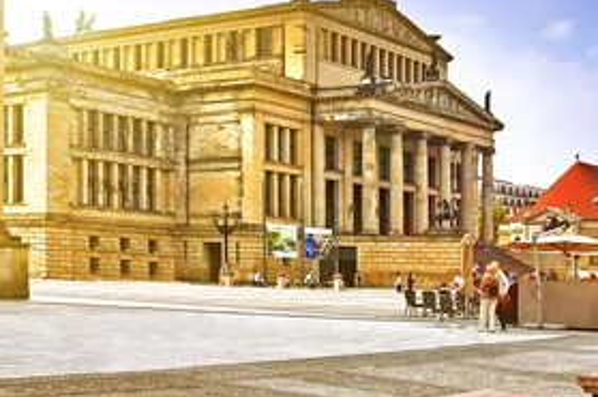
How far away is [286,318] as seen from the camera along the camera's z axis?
1154 inches

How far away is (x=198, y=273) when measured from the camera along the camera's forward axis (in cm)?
7482

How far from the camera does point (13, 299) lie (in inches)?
1154

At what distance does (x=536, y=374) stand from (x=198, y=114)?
64.4m

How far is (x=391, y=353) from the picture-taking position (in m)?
18.2

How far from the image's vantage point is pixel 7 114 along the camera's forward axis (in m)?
68.5

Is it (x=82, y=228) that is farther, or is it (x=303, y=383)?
(x=82, y=228)

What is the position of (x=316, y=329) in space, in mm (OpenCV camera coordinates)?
(370, 2735, 24640)

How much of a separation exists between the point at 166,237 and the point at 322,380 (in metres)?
62.3

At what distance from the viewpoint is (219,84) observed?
7642 centimetres

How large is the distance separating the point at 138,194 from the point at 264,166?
27.4 ft

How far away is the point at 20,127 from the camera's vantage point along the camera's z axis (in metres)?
68.0

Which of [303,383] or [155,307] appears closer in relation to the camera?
[303,383]

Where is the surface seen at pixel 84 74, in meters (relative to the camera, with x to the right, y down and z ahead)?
(-12.44, -7.27, 69.35)

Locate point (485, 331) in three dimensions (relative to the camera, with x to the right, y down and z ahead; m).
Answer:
(4.11, 2.93, 25.61)

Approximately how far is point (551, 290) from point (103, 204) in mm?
45879

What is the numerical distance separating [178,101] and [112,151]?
8523 millimetres

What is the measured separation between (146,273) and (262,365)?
2290 inches

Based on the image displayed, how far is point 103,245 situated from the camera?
69.3 metres

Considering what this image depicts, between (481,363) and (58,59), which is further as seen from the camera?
(58,59)

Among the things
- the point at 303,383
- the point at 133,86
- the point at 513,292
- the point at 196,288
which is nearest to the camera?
the point at 303,383

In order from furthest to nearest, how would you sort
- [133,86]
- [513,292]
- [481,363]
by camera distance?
[133,86]
[513,292]
[481,363]

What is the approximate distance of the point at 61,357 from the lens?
15.7m
